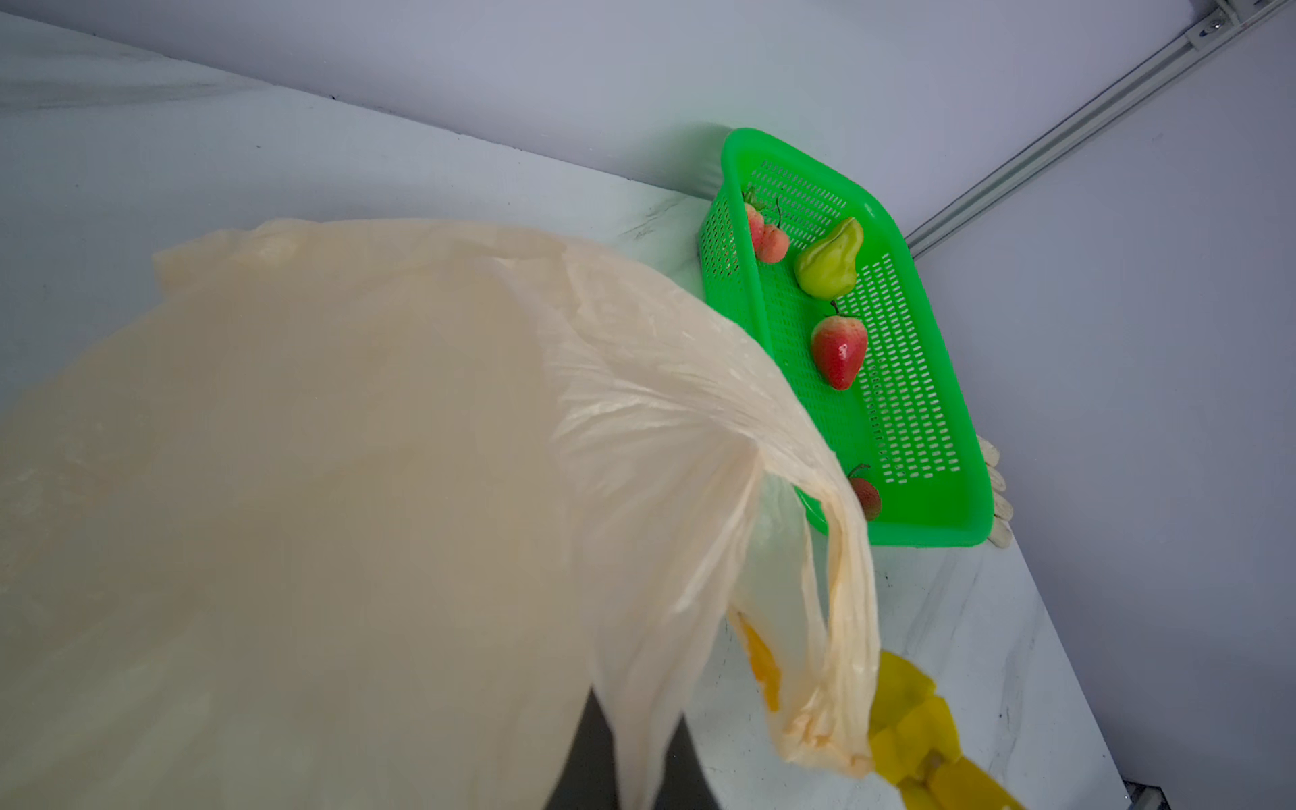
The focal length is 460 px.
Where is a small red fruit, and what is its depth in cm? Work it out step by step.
Pixel: (839, 339)
Opposite edges: (810, 347), (864, 357)
Span in pixels = sqrt((864 - 810)**2 + (357 - 347)**2) = 55 px
Real span ~ 5.6 cm
Distance = focal length * real span / span in pixels = 460 * 5.6 / 55 = 46.8 cm
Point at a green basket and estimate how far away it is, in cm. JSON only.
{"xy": [898, 426], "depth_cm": 49.1}
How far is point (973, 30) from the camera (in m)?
0.444
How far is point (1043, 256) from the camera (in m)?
0.624
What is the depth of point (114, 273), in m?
0.248
